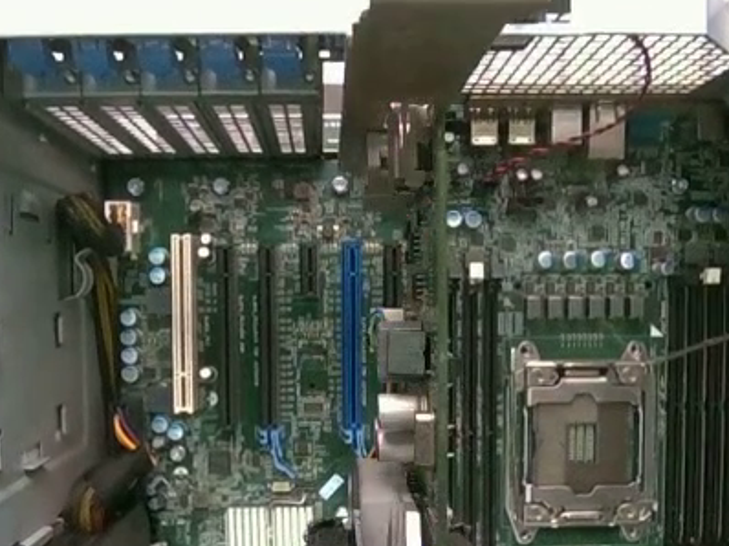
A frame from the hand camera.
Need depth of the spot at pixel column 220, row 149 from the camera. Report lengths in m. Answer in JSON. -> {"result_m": 0.336}
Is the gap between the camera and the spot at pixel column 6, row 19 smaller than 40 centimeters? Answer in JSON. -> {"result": true}
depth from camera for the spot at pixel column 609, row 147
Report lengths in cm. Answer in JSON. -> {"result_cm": 33.7}
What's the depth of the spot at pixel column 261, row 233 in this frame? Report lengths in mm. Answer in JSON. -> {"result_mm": 357}
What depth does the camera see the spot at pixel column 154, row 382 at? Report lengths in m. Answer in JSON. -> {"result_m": 0.349}
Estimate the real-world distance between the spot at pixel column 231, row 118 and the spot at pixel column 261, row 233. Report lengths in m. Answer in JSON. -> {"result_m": 0.085}
